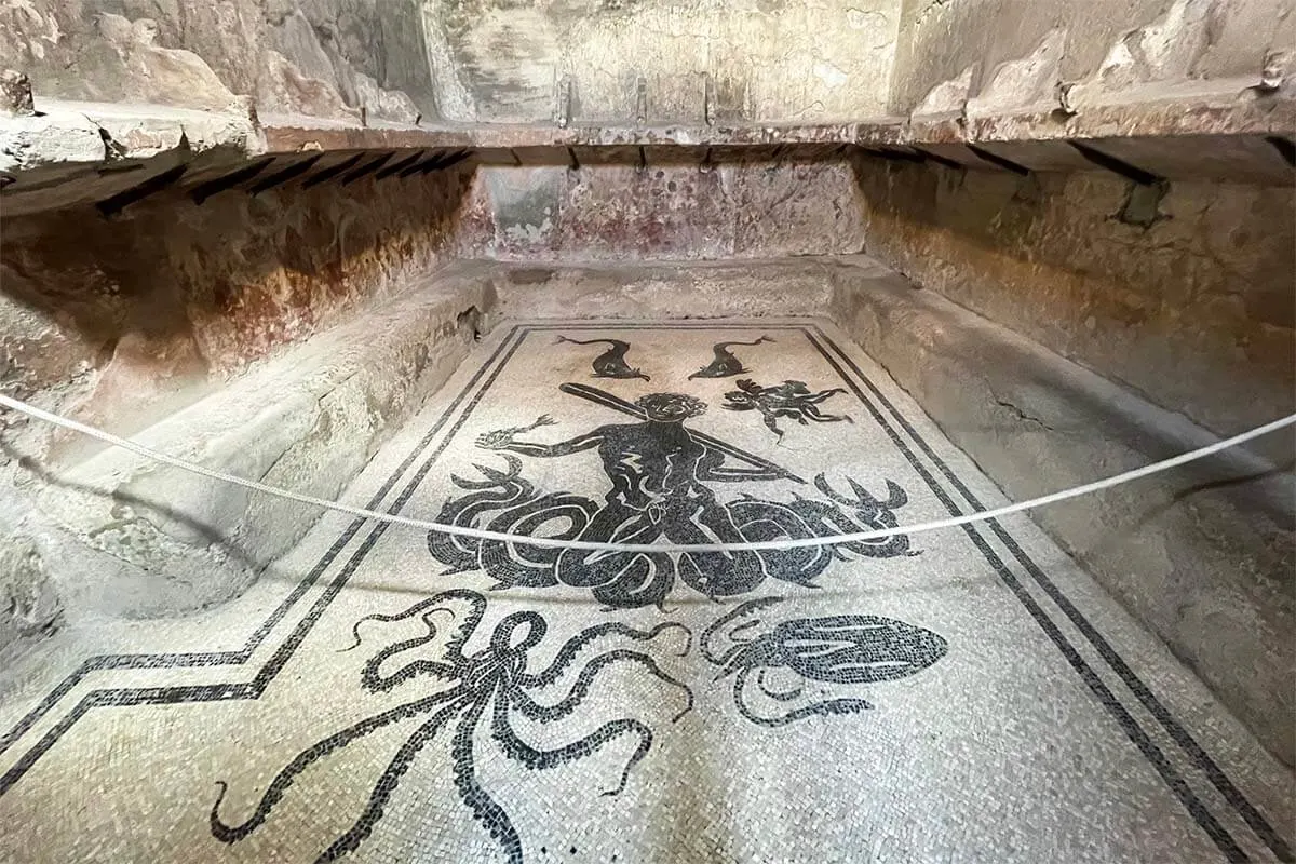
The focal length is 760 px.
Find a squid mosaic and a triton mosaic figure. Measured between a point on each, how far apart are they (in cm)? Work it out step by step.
Squid mosaic: pixel (812, 657), depth ≈ 223.8 cm
Triton mosaic figure: pixel (655, 509), depth ≈ 293.5 cm
Gap in the image plane ≈ 58.7 cm
Depth gap = 293.5 - 223.8 = 69.7 cm
Straight-line distance = sqrt(gap in the image plane^2 + depth gap^2) = sqrt(58.7^2 + 69.7^2) = 91.1 cm
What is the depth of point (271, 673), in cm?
220.2
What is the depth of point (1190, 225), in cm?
248.3
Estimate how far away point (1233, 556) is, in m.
2.026
